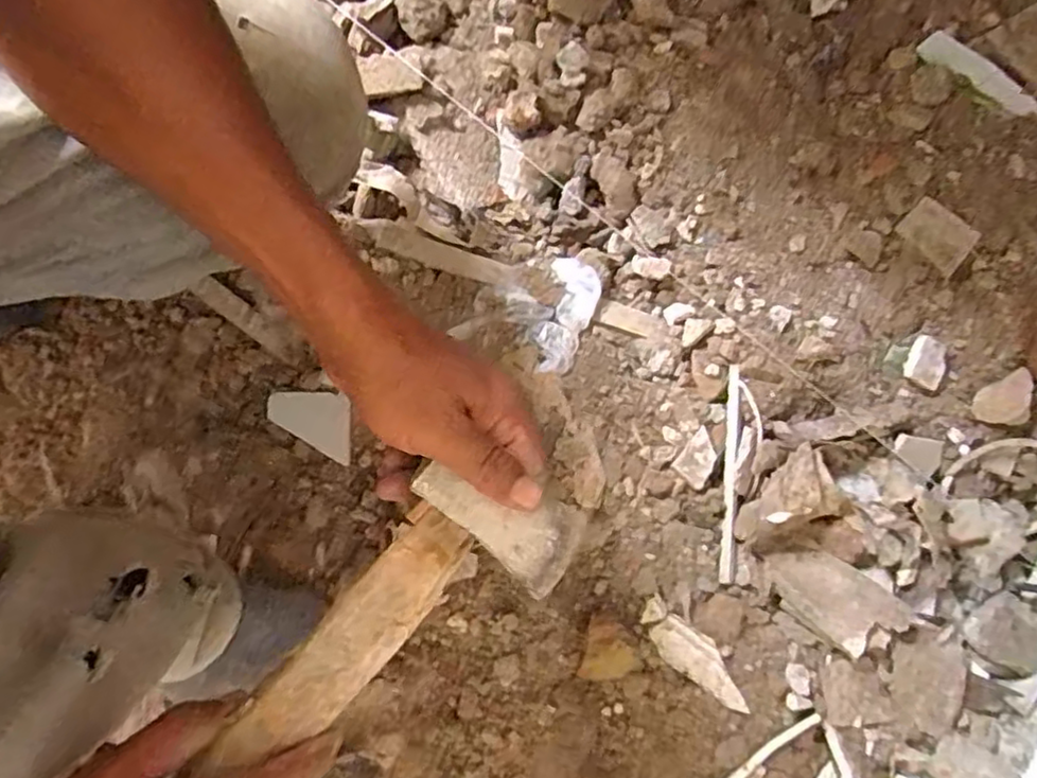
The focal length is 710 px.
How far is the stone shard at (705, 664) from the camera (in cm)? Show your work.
Edges: (648, 636), (748, 708)
True size ≈ 8.8 cm
Apparent size = √((748 − 648)² + (708 − 636)²) = 123 px
Distance = focal length × true size ÷ apparent size = 710 × 8.8 ÷ 123 = 50.8 cm
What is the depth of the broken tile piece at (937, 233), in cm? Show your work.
Edges: (910, 209), (966, 259)
True size ≈ 6.0 cm
Apparent size = √((966 − 910)² + (259 − 209)²) = 75 px
Distance = focal length × true size ÷ apparent size = 710 × 6.0 ÷ 75 = 56.8 cm
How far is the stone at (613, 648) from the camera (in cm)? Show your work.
Edges: (605, 614), (605, 681)
True size ≈ 4.8 cm
Apparent size = 681 − 614 = 67 px
Distance = focal length × true size ÷ apparent size = 710 × 4.8 ÷ 67 = 50.9 cm
